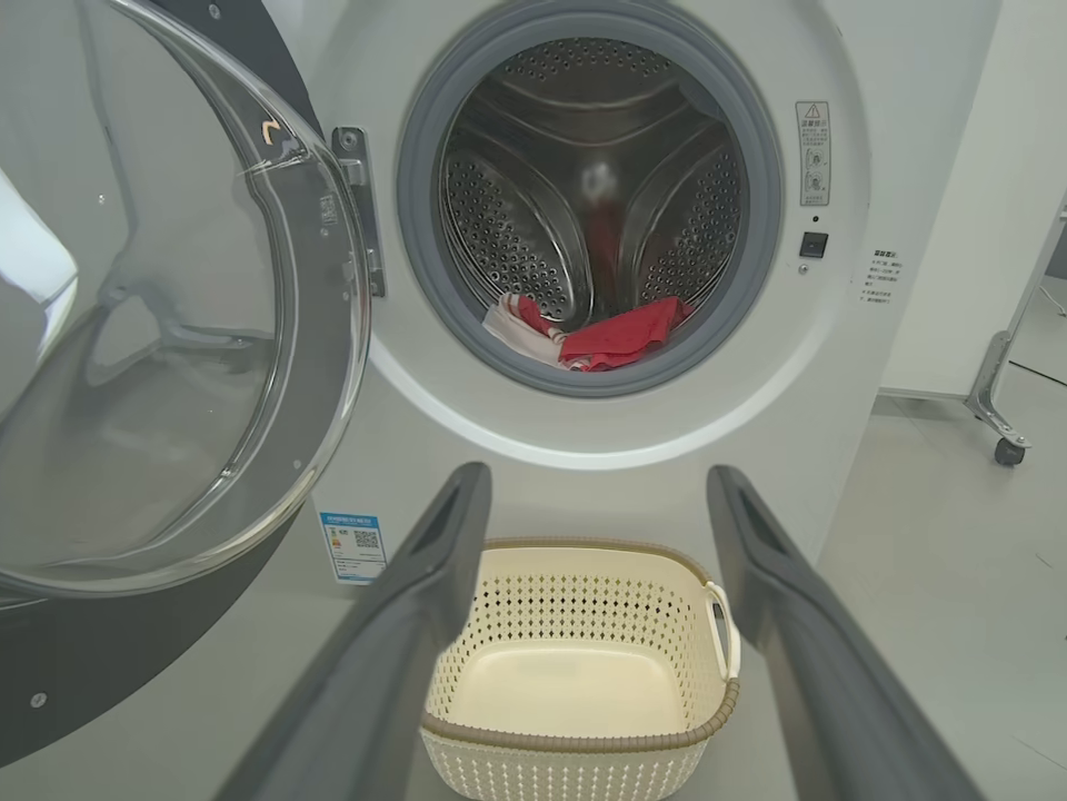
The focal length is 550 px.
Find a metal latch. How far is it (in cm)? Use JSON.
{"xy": [348, 137], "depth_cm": 43.2}
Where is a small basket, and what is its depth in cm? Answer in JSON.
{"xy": [586, 688], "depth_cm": 60.4}
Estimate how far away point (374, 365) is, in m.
0.515
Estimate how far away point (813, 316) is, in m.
0.503
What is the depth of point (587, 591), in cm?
62.0
